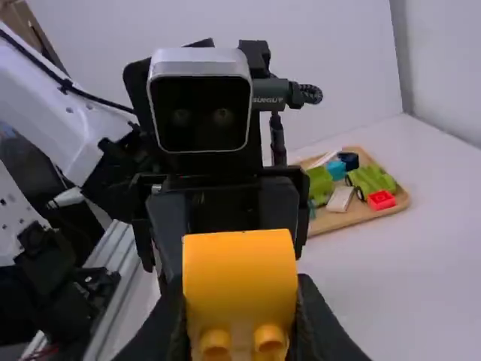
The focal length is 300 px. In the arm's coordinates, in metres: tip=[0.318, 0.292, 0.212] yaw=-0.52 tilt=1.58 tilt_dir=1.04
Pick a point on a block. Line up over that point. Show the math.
Block: at (240, 279)
Spot straight below the gripper: (243, 292)
Offset right in the picture ≈ 0.003 m
Offset up in the picture ≈ -0.010 m, after correcting for the viewing angle (in raw pixels, the point is above the landing spot)
Picture right, in the arm's axes = (cos(yaw), sin(yaw)) = (cos(-0.52), sin(-0.52)) = (0.868, -0.497)
Picture up, in the arm's axes = (-sin(yaw), cos(yaw)) = (0.497, 0.868)
Move = offset right × picture right + offset up × picture up = 0.003 × (0.868, -0.497) + (-0.010) × (0.497, 0.868) = (-0.002, -0.010) m
New position = tip + move = (0.318, 0.292) + (-0.002, -0.010) = (0.316, 0.282) m
Distance to move = √((-0.002)² + (-0.010)²) = 0.010 m
Lined up before moving (within 0.02 m)? 0.010 < 0.02, so yes
